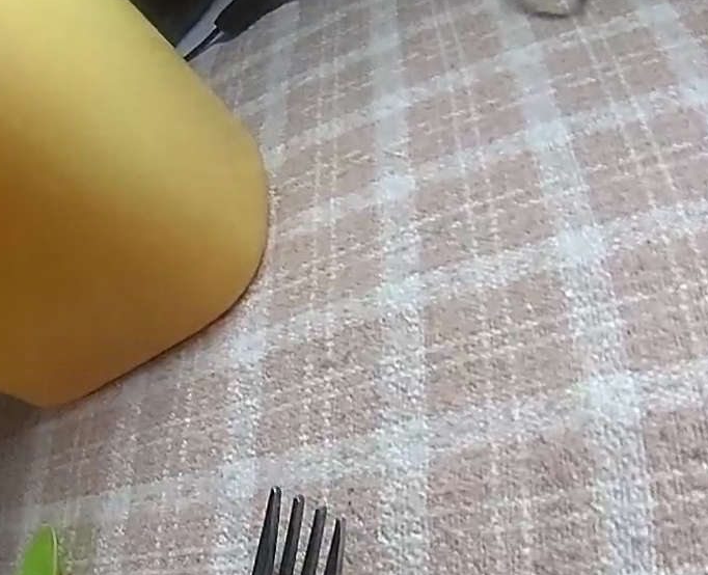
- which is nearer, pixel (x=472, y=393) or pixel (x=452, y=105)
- Pixel (x=472, y=393)
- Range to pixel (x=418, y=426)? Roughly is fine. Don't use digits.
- One hundred forty millimetres
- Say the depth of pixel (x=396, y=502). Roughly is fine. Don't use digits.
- One hundred thirty-two millimetres
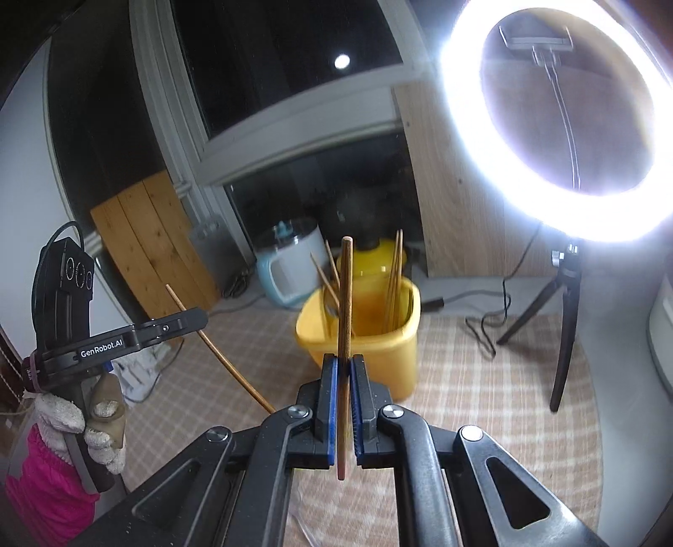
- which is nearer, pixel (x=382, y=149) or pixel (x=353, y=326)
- Pixel (x=353, y=326)
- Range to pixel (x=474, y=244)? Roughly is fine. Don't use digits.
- Four hundred seventy-one millimetres
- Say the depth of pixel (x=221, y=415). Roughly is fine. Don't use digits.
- Three hundred ninety-three millimetres
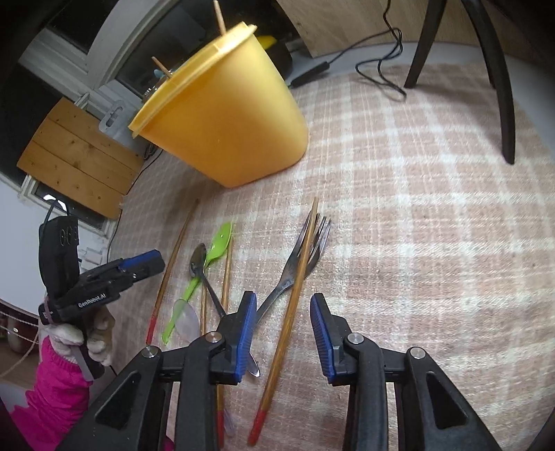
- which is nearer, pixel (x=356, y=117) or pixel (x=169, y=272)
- Pixel (x=356, y=117)
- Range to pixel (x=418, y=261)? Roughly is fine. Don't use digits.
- One hundred twenty-two millimetres
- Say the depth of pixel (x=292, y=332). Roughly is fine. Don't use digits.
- One hundred fifty-two millimetres
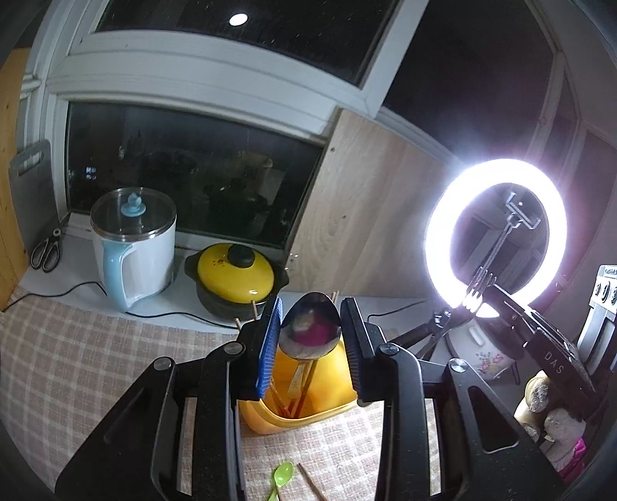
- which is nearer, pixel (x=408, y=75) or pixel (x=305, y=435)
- Pixel (x=305, y=435)
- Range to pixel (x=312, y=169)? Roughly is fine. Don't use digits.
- Five hundred twenty-two millimetres
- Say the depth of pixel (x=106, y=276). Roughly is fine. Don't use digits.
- Two hundred fifty-one millimetres
